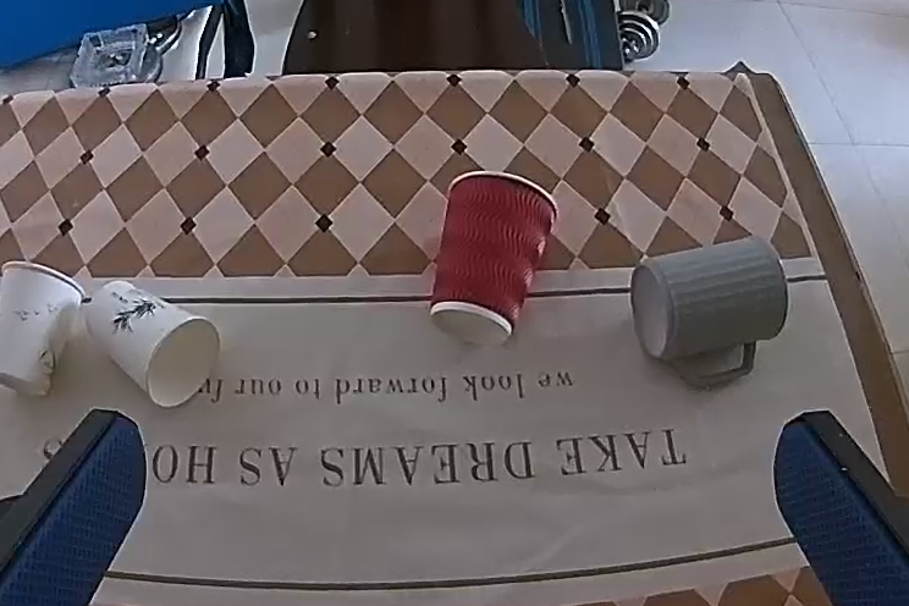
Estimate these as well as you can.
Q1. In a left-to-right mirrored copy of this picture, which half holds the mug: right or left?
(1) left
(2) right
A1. (1)

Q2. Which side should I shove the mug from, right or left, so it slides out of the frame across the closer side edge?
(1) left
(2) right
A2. (1)

